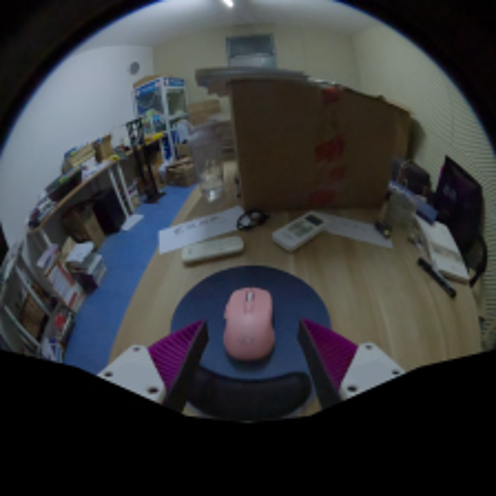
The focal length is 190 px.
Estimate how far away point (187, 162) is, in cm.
252.9
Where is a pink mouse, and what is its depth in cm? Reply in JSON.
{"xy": [249, 335], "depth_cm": 20.6}
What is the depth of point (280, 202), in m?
0.452
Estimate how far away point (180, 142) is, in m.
2.771
